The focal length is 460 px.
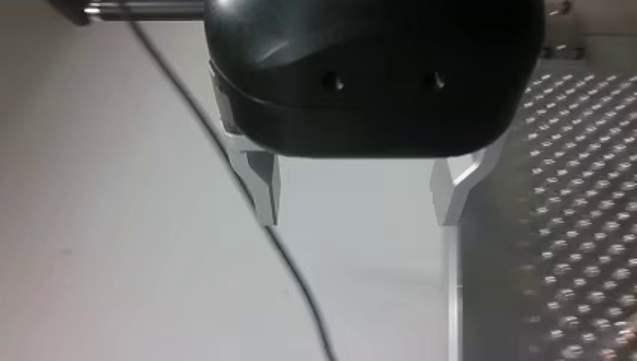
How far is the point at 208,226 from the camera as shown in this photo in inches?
15.39

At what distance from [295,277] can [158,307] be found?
0.107 m

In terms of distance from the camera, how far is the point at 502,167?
395mm

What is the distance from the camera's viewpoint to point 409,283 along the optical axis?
0.342 m

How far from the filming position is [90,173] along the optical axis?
44.2 cm

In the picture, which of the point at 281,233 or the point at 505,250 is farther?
the point at 281,233

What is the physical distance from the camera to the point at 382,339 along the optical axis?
1.048ft

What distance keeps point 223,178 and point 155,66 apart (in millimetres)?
206

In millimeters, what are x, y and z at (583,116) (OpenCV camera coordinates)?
(239, -72, 421)

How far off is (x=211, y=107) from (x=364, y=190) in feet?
0.663

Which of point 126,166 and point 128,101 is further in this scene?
point 128,101

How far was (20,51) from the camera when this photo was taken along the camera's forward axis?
582mm

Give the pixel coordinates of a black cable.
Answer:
(281, 251)

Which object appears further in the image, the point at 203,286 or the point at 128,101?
the point at 128,101

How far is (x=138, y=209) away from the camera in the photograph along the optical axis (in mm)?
409

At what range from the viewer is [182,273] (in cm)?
36.8

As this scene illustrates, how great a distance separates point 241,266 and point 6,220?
23.2 centimetres

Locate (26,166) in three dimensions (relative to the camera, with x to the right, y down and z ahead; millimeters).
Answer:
(-297, -28, 457)
